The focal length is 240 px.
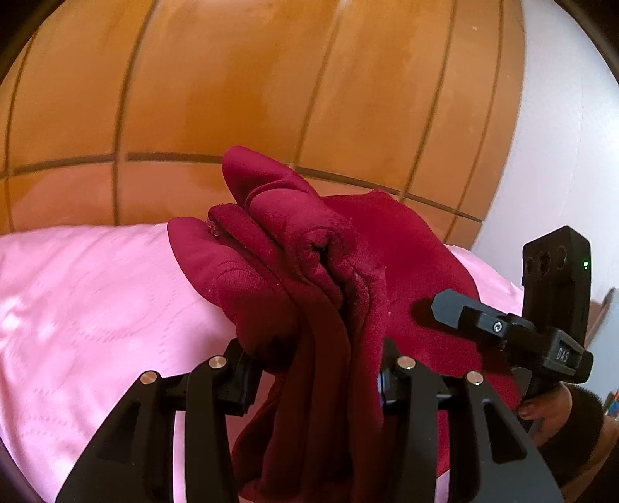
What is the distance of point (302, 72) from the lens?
385 millimetres

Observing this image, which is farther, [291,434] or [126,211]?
[126,211]

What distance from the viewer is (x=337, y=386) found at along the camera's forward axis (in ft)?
0.25

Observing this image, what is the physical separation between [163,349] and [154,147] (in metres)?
0.39

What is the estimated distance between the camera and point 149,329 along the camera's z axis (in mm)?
202

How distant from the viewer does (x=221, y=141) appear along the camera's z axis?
0.41 metres

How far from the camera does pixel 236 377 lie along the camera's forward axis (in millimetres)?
73

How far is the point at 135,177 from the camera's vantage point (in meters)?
0.37

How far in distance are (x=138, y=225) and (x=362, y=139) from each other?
536 millimetres

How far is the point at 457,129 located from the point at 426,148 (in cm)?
18.1

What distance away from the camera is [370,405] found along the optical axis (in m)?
0.07

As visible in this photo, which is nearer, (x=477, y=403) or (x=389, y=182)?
(x=477, y=403)

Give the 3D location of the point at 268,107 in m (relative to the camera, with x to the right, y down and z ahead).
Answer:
(-0.082, -0.304, 0.407)

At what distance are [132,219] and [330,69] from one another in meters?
0.54

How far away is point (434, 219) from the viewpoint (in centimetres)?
81.4

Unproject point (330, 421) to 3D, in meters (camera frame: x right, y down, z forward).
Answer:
(0.008, 0.058, 0.070)

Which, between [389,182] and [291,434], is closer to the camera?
[291,434]

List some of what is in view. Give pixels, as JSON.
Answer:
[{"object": "bunched red garment", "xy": [309, 271]}]
